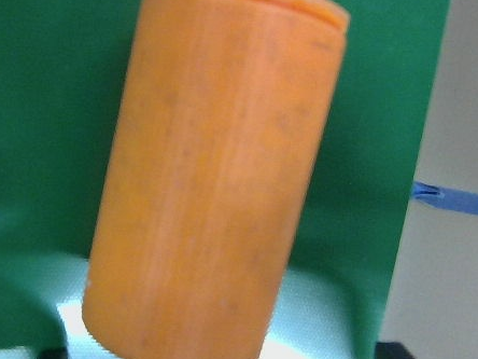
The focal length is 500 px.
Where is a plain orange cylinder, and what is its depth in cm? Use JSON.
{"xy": [216, 177], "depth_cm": 10.4}
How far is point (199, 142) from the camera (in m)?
0.103
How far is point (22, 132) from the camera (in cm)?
12.7
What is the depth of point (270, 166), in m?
0.106
